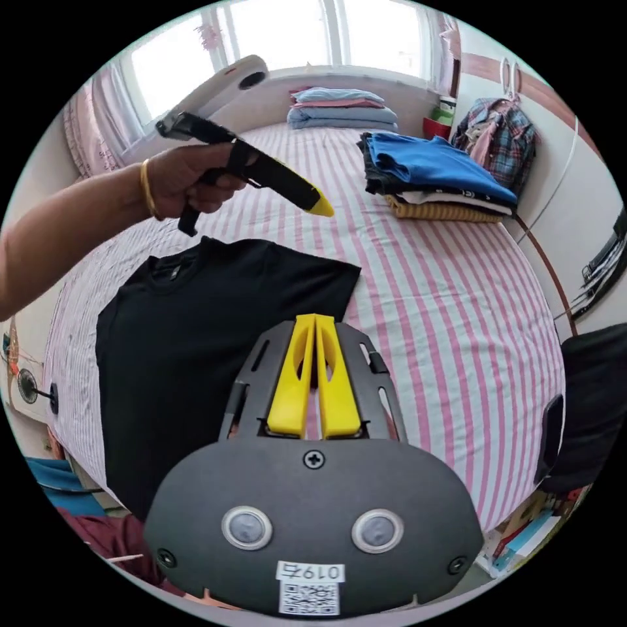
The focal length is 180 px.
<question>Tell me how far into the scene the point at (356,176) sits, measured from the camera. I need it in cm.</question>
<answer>51.7</answer>
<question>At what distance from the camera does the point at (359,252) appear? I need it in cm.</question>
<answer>38.2</answer>
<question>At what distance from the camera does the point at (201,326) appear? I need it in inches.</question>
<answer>13.4</answer>
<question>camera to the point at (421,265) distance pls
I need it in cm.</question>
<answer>35.2</answer>
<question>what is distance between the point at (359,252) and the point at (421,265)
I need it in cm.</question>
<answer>14.1</answer>
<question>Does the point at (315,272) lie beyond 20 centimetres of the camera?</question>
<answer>Yes</answer>
